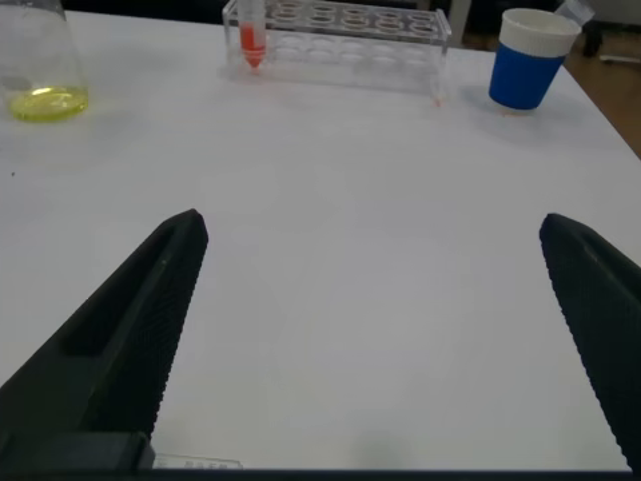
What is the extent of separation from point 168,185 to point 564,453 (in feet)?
1.058

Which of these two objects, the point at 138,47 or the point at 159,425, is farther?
the point at 138,47

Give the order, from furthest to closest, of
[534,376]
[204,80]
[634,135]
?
[634,135]
[204,80]
[534,376]

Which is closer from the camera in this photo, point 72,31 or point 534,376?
point 534,376

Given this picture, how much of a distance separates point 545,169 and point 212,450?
367 mm

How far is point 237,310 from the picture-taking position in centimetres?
26.9

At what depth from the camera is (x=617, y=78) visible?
239.0cm

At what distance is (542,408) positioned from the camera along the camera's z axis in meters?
0.230

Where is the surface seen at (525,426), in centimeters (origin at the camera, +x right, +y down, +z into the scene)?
(10.9, 9.9, 22.2)

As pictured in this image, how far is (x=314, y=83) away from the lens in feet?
1.660

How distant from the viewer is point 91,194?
1.119 ft

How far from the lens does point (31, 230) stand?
1.016 feet

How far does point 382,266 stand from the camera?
0.986 feet

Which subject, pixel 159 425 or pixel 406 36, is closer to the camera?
pixel 159 425

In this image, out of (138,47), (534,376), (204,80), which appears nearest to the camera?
(534,376)

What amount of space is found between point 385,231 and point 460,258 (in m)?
0.058

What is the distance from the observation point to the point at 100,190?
34.6cm

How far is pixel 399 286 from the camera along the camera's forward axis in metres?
0.288

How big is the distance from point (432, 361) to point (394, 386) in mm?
29

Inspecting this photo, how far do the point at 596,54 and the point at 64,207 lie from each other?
3.223m

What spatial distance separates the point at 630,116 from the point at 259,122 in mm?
2328

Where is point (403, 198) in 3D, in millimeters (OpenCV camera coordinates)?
(69, -35, 356)

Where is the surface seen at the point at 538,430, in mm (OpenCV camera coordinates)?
(115, 100, 221)
